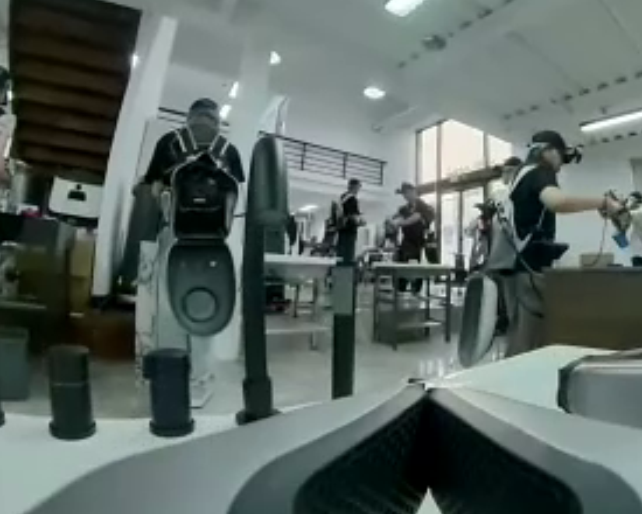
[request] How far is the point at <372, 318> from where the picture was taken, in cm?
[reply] 352.3 centimetres from the camera.
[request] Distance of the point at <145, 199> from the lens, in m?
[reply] 2.730 metres.
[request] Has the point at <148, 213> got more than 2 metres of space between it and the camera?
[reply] yep
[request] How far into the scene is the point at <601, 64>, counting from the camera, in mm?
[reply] Depth: 2459 millimetres.
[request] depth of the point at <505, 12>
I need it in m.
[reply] Somewhere near 2.097 metres.
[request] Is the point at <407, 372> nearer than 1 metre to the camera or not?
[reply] nope
